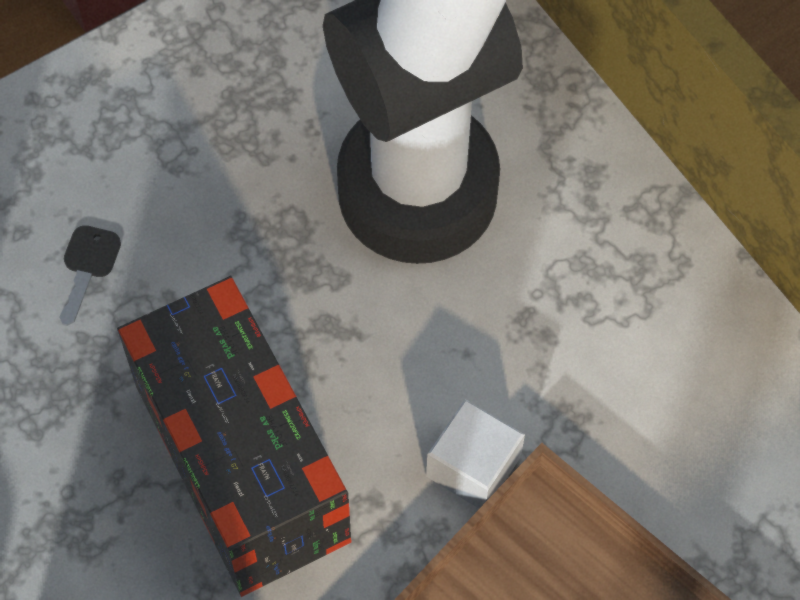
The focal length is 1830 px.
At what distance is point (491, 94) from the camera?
1.025 m

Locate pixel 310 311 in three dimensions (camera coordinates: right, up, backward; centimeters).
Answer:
(-4.7, -0.6, -96.7)

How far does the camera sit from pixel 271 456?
0.851m

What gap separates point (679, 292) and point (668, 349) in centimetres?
3.4

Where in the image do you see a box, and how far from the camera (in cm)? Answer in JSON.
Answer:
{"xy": [237, 435], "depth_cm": 85.5}

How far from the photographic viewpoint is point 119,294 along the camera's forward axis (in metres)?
0.970

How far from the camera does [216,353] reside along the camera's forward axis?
87.3cm

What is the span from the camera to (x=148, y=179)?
1000 millimetres

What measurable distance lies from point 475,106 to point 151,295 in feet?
0.689

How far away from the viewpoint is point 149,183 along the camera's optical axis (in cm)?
99.9

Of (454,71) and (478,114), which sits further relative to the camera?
(478,114)

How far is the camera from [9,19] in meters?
2.047

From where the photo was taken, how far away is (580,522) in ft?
3.000

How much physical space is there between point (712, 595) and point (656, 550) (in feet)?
0.113

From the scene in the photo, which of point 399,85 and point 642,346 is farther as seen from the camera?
point 642,346

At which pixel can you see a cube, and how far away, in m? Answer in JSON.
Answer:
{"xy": [474, 454], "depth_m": 0.896}

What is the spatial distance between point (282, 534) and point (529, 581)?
0.133 meters

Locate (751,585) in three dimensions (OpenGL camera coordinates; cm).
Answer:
(17.4, -14.1, -90.4)

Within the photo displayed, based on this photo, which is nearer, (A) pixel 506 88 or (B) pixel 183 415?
(B) pixel 183 415
